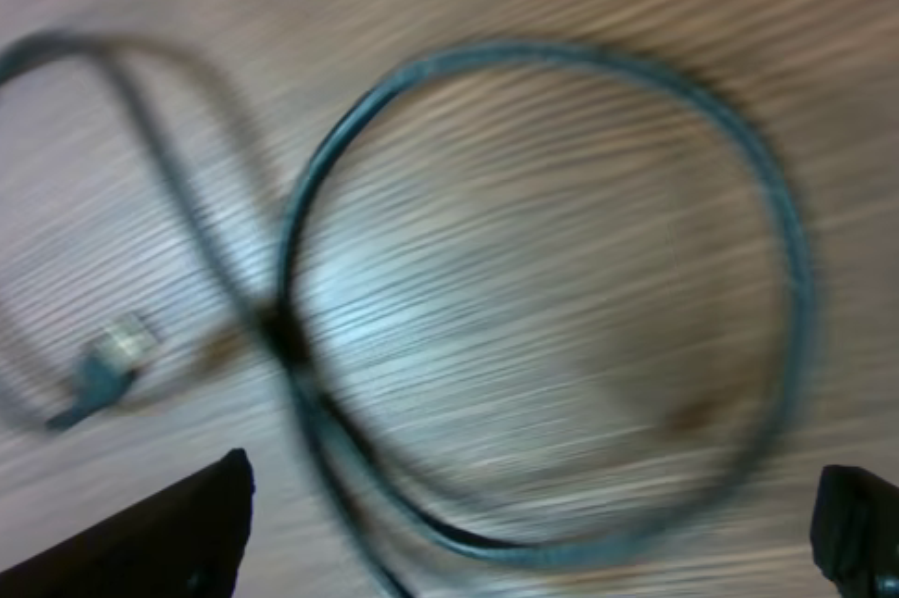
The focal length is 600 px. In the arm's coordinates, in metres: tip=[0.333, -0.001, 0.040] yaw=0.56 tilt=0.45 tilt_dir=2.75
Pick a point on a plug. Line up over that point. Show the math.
Plug: pixel (121, 352)
Where the gripper would land: (600, 404)
Offset right in the picture ≈ -0.157 m
Offset up in the picture ≈ 0.003 m
Picture right, in the arm's axes = (cos(yaw), sin(yaw)) = (cos(0.56), sin(0.56)) = (0.847, 0.531)
Picture up, in the arm's axes = (-sin(yaw), cos(yaw)) = (-0.531, 0.847)
Move = offset right × picture right + offset up × picture up = -0.157 × (0.847, 0.531) + 0.003 × (-0.531, 0.847) = (-0.135, -0.081) m
New position = tip + move = (0.333, -0.001) + (-0.135, -0.081) = (0.198, -0.082) m
Distance to move = √((-0.135)² + (-0.081)²) = 0.157 m
Lined up before moving (within 0.02 m)? 0.157 ≥ 0.02, so no
